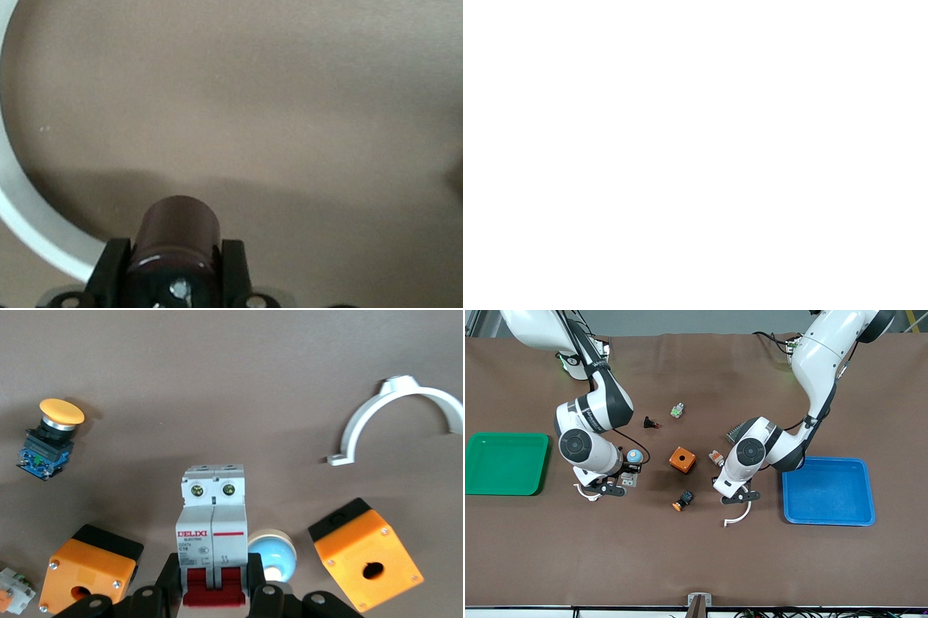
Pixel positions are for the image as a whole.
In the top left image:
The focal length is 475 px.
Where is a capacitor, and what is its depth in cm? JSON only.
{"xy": [172, 269], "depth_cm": 12.9}
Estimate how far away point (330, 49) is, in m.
0.20
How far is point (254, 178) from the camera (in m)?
0.21
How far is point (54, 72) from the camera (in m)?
0.19
